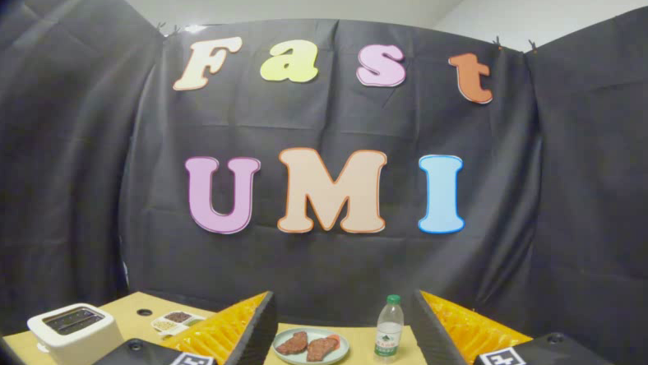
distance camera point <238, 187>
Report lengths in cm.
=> The camera is 86.7 cm from point <238, 187>.
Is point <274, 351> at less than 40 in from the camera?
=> Yes
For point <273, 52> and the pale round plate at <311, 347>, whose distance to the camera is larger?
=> Point <273, 52> is further away.
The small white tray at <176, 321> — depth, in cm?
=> 62.6 cm.
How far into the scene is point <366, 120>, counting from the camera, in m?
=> Point <366, 120> sits about 0.862 m away.
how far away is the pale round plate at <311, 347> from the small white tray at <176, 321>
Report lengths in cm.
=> 42.3 cm
